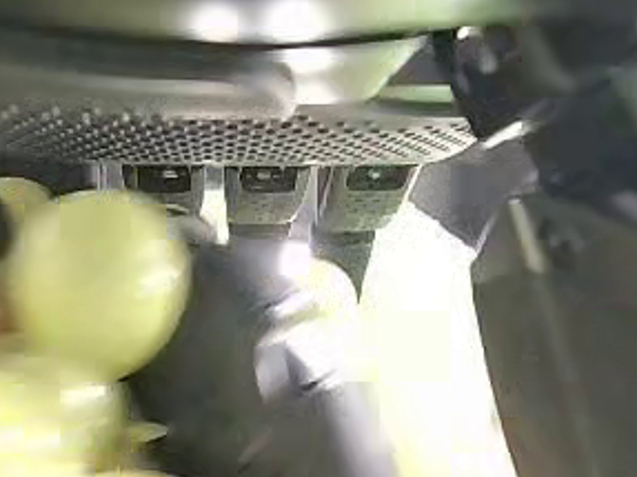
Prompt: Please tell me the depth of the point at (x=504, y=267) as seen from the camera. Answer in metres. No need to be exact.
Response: About 0.07 metres.

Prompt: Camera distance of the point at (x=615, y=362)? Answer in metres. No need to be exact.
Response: 0.07 metres.

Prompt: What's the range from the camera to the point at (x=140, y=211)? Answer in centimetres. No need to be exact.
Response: Close to 7 centimetres.

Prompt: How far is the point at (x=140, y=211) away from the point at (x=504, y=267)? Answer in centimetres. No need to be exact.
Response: About 4 centimetres, straight-line.

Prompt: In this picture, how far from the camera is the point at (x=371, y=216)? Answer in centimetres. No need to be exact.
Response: 14 centimetres, roughly.

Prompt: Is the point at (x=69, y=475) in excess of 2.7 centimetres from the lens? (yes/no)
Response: yes

